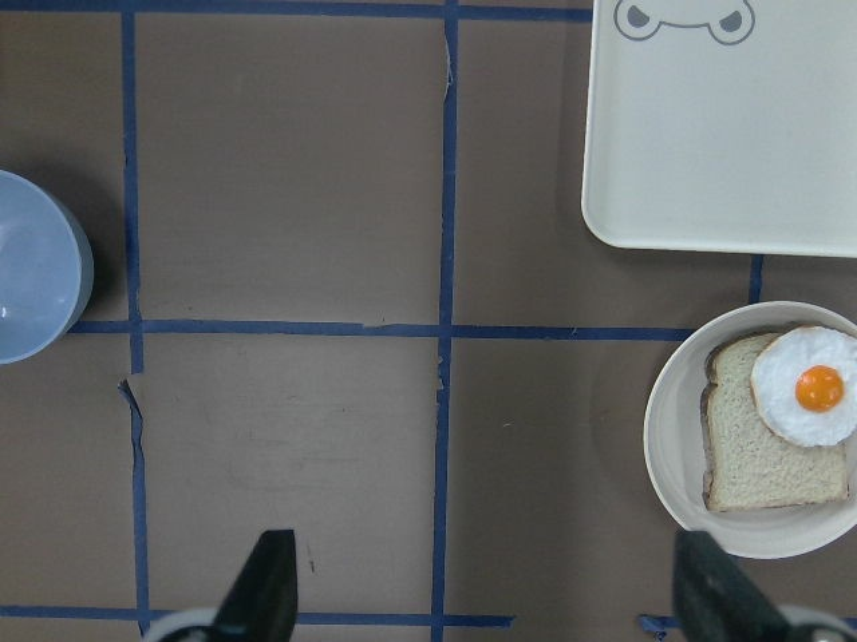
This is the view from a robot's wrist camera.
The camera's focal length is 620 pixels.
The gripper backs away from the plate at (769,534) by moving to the left.
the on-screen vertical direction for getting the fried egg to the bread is down
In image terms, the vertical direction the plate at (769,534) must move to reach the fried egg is up.
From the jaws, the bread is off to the right as seen in the photo.
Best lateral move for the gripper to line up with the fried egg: right.
